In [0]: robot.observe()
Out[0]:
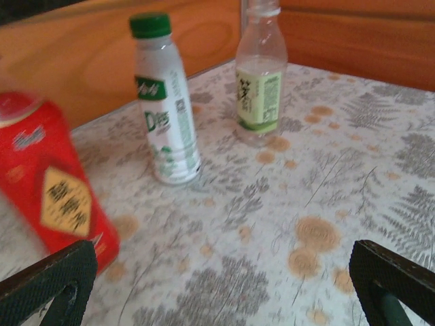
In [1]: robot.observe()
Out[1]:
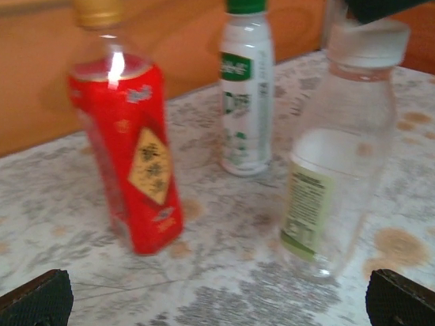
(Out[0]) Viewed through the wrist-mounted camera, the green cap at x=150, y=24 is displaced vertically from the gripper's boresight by 3 inches up.
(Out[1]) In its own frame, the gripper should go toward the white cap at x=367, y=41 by 3 inches to the right and 3 inches up.
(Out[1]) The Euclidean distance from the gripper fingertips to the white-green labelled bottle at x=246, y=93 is 10 inches.
